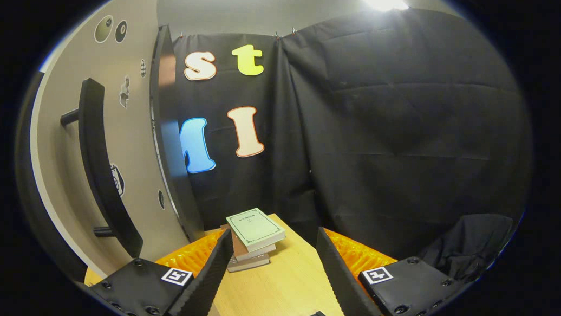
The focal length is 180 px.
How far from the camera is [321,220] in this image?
1006 millimetres

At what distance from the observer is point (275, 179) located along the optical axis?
1031mm

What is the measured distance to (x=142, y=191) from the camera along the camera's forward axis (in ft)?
0.689

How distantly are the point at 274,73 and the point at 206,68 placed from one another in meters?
0.429

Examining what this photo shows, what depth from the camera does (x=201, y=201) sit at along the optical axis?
79.8 cm

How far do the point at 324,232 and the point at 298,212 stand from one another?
1002 millimetres

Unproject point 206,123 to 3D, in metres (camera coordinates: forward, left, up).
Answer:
(0.811, 0.375, 0.199)

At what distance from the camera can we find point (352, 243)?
4.25 inches

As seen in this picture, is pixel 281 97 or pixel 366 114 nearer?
pixel 366 114

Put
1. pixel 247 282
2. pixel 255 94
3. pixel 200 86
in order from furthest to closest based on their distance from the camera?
1. pixel 255 94
2. pixel 200 86
3. pixel 247 282

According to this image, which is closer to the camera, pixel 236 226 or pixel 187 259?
pixel 187 259

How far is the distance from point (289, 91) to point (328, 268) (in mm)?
1039

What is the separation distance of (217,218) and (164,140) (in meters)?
0.671

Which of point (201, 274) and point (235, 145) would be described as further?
point (235, 145)

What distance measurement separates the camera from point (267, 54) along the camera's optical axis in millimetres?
974

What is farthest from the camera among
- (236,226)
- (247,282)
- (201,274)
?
(236,226)

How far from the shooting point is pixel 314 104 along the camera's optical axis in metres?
0.908

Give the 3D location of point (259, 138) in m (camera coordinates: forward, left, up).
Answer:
(0.970, 0.117, 0.125)

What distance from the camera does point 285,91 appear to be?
98.6cm

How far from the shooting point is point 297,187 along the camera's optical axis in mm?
1040

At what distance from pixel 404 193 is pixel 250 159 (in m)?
0.835

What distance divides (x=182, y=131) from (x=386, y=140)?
963 mm

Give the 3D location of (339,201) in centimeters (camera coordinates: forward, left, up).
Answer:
(89.7, -32.8, -27.5)
